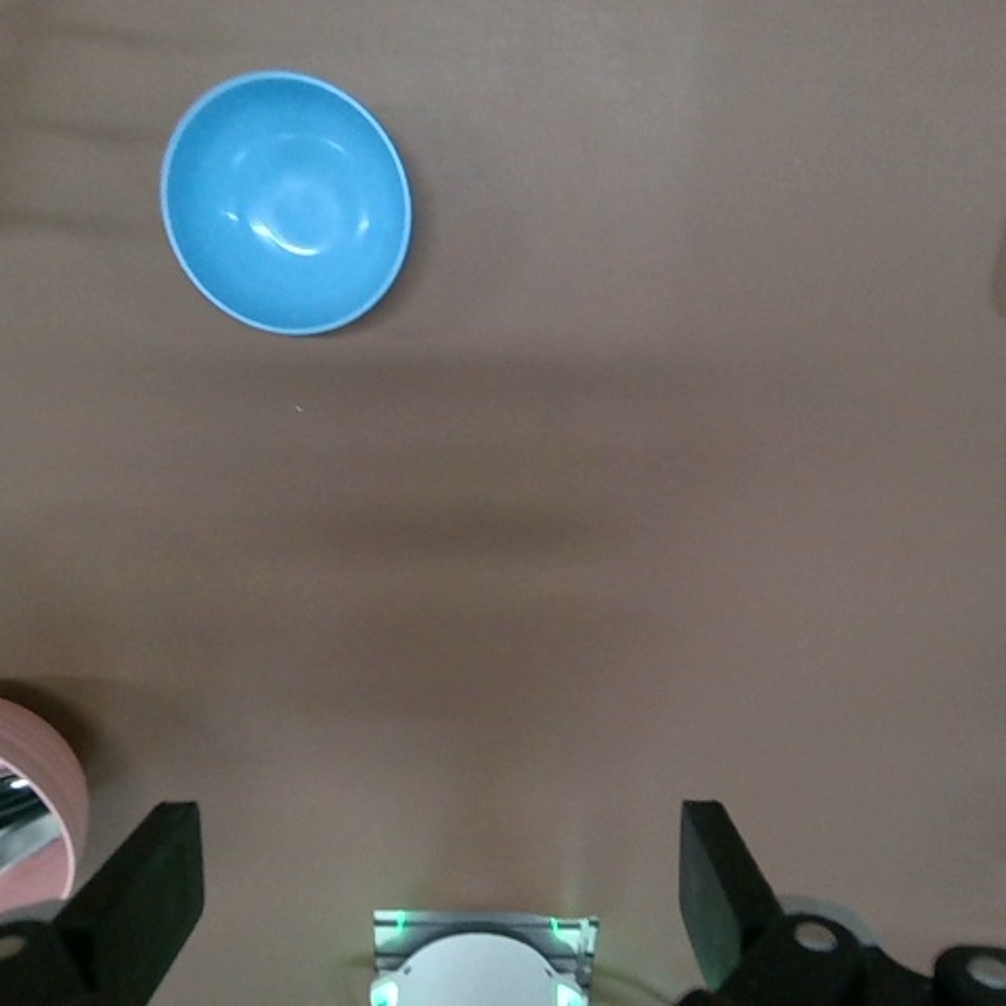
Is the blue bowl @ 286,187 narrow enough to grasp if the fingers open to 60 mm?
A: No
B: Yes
A: No

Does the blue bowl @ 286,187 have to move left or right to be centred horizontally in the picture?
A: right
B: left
A: right

